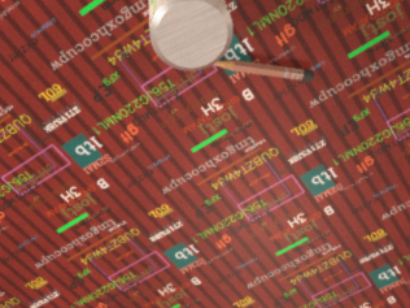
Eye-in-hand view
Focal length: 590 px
Is the can near [187, 8] nearer to the camera than the spot at [171, 156], or the other way round?
can near [187, 8]
As seen in the photo, which lies farther from the camera: the spot at [392, 174] or the pencil near [267, 70]?
spot at [392, 174]
What depth would a depth sensor at the camera report for the spot at [177, 285] (millimetres)? Roughly is fine. Digits only.
677
